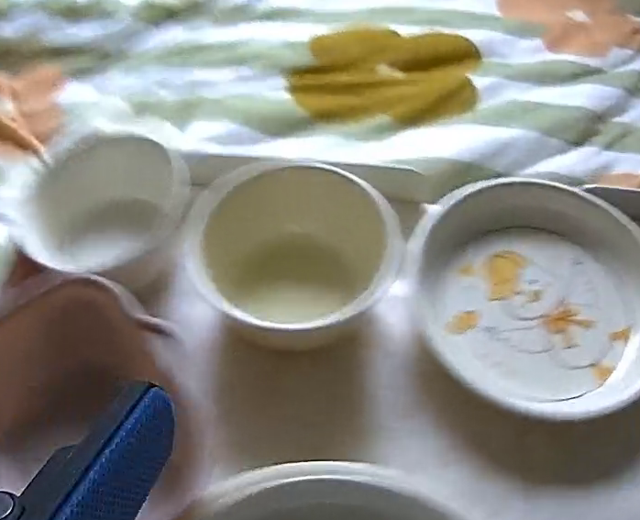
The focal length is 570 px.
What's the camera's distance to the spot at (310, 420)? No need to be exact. about 31 centimetres
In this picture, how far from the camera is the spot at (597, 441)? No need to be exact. about 29 centimetres
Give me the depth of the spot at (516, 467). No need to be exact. about 28 centimetres
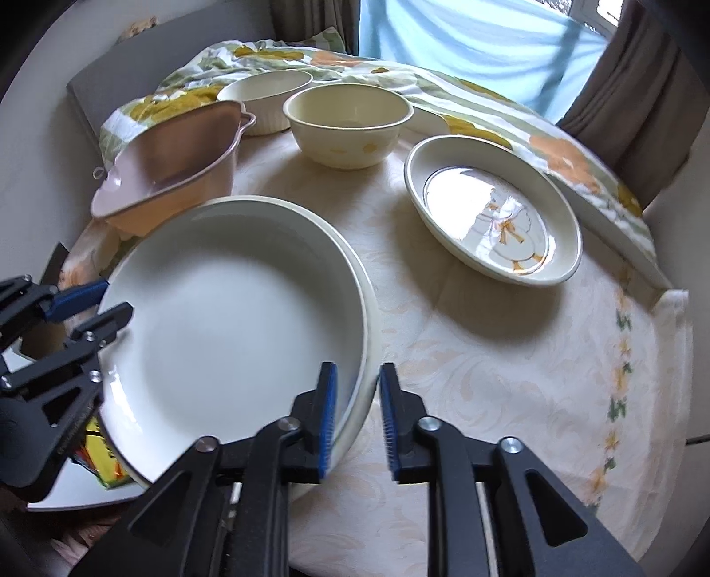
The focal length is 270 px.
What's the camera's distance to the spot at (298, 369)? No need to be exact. about 14 centimetres
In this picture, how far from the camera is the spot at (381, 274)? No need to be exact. about 18 centimetres
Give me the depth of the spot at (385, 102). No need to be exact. about 21 centimetres
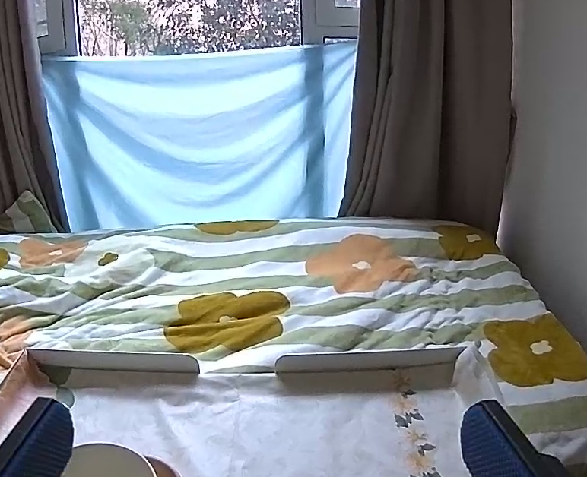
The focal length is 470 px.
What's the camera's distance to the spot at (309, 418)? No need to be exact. about 53 centimetres
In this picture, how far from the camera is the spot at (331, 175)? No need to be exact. about 178 centimetres
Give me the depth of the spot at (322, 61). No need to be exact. about 163 centimetres
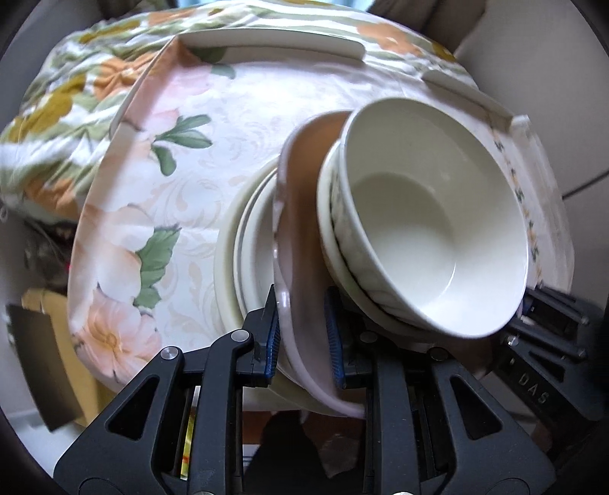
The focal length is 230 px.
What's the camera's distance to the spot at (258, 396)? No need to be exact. about 13 centimetres
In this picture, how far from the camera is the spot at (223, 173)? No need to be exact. about 18 centimetres
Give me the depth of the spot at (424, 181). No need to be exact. about 13 centimetres
